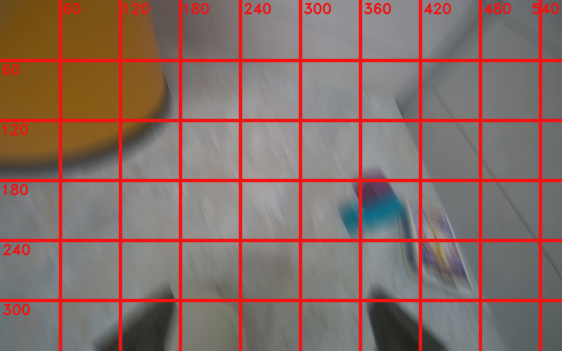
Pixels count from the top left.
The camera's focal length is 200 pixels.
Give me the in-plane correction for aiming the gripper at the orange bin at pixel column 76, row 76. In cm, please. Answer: left: 16.8 / up: 9.0
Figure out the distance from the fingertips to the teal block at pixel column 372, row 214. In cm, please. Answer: 19.5
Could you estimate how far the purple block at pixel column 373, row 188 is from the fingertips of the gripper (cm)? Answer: 20.8
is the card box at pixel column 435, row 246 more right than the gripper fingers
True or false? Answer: True
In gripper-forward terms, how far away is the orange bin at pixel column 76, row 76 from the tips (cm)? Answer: 12.3
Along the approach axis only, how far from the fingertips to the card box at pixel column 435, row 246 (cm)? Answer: 12.2
